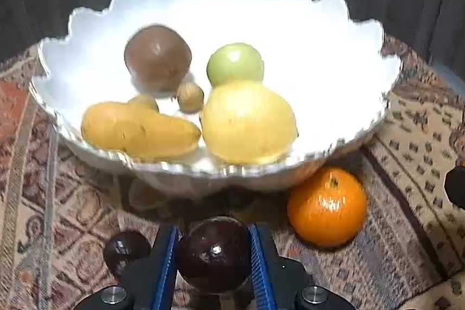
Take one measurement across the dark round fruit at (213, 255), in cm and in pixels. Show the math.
Real span ≈ 2.7 cm
Endpoints: (213, 217), (213, 293)
Apparent span = 293 - 217 = 76 px
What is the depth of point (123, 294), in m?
0.075
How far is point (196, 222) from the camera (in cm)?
20.4
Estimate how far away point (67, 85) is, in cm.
24.3
